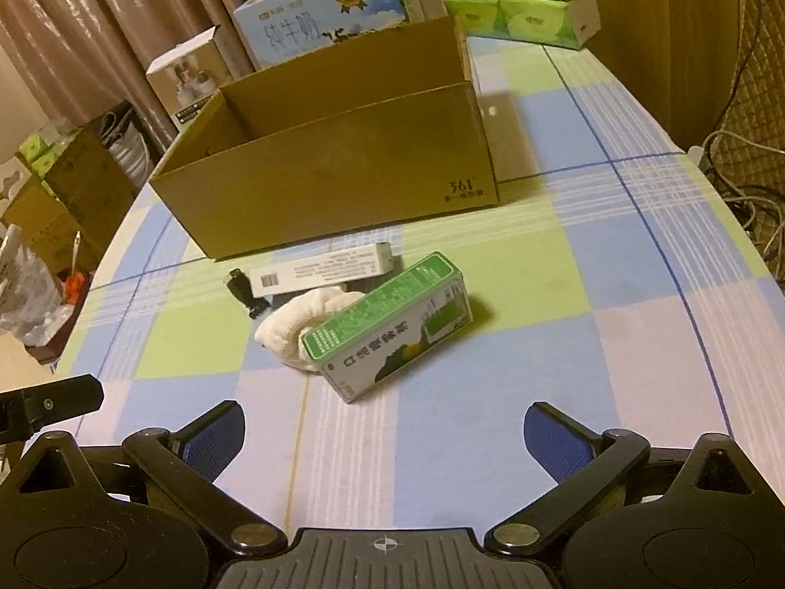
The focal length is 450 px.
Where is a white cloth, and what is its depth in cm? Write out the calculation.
Position in the image: (281, 332)
Opposite edges: (280, 360), (326, 287)
Apparent span = sqrt((326 - 280)**2 + (360 - 287)**2) = 86 px
Actual span ~ 6.7 cm
Distance from the camera = focal length * actual span / apparent span = 450 * 6.7 / 86 = 35.1 cm
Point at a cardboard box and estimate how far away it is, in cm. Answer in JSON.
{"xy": [364, 132], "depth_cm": 35.4}
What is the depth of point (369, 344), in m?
0.30
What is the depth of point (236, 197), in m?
0.42
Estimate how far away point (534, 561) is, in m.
0.05
